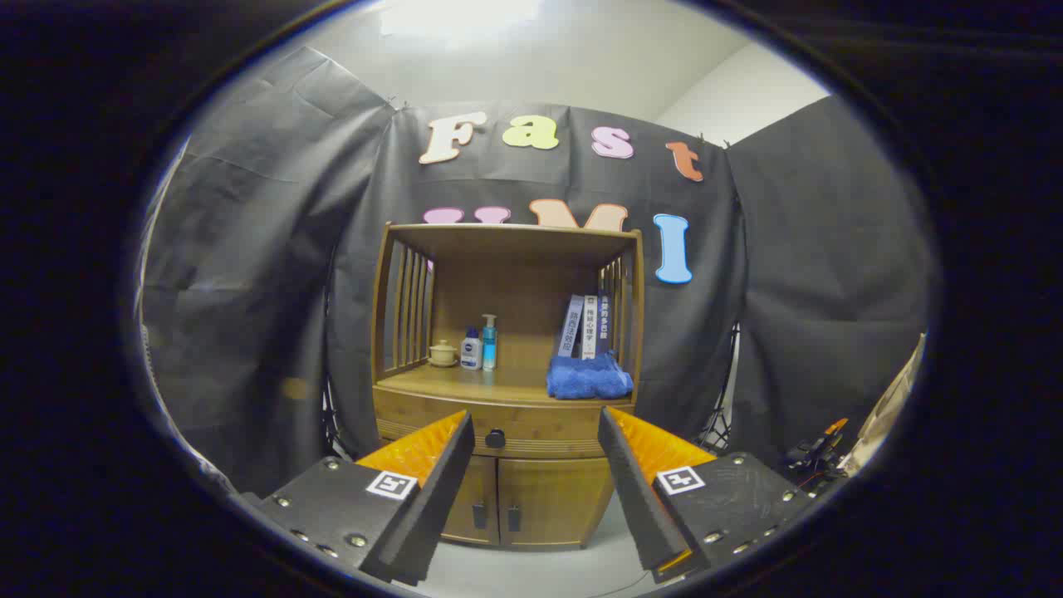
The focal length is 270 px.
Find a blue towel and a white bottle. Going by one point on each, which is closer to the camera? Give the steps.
Blue towel: at (581, 379), depth ≈ 51.2 cm
White bottle: at (470, 345), depth ≈ 77.2 cm
Compare the depths: 51.2 < 77.2
Answer: blue towel
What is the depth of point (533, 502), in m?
0.487
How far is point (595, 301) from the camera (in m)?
0.713
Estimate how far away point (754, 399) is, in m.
0.880
